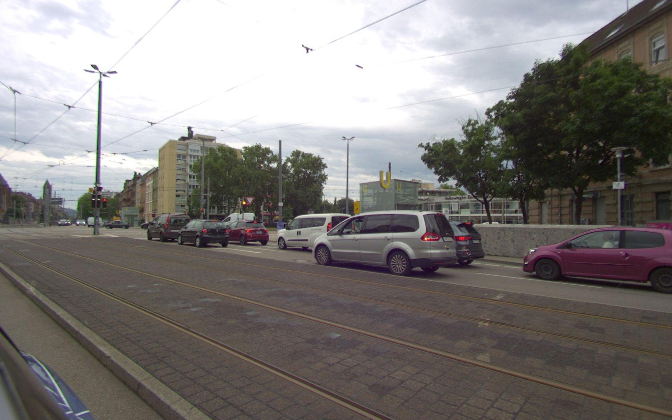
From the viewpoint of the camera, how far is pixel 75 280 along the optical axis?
308 inches

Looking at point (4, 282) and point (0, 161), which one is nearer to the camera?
point (4, 282)

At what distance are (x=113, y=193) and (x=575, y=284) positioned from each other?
112 ft

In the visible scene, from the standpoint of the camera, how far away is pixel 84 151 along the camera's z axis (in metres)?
21.7

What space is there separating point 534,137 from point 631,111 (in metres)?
5.54

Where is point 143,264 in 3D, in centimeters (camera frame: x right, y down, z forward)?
(-575, 166, 1073)

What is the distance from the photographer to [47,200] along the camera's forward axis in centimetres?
7626

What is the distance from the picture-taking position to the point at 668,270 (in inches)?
303

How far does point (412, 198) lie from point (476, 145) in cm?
883

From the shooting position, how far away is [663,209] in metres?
23.6

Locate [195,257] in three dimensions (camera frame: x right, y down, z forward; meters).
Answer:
(-5.16, 1.80, 13.34)

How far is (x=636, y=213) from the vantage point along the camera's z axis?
83.0 feet

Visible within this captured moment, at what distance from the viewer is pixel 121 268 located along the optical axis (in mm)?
9834

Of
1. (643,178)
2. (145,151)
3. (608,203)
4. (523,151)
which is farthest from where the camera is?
(608,203)

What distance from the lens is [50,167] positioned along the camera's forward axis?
1106 inches

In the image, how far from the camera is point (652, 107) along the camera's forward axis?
51.8 ft

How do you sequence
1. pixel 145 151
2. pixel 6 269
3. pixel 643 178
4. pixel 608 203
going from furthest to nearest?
pixel 608 203, pixel 643 178, pixel 145 151, pixel 6 269

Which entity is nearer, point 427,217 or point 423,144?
point 427,217

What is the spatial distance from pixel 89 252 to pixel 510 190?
28063 millimetres

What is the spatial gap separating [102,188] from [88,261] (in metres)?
22.3

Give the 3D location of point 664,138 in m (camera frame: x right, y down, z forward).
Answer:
(15.65, -3.21, 16.38)

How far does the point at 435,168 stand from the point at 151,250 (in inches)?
1072

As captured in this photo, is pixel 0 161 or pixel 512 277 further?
pixel 0 161
